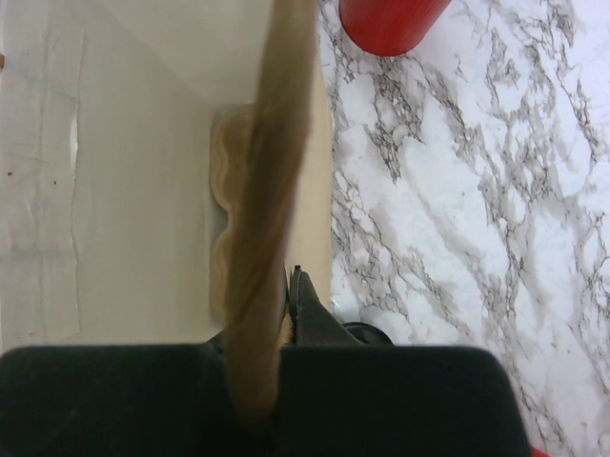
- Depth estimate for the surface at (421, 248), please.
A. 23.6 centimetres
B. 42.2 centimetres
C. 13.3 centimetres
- B
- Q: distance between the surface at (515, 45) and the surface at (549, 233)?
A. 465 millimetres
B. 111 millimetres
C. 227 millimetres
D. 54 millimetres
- C
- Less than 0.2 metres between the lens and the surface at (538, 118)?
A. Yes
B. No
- B
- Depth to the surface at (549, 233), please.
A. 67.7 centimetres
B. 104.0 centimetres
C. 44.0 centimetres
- C
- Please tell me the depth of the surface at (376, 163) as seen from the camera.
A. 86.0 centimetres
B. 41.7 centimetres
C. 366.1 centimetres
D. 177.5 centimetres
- B
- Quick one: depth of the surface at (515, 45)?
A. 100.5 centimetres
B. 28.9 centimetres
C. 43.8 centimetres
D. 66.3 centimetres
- C
